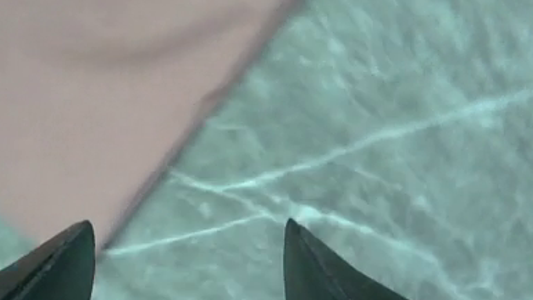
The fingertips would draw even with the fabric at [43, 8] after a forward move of 17.9 centimeters.
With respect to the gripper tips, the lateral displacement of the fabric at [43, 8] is 8.6 centimeters to the left.
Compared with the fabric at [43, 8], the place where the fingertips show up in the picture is lower.
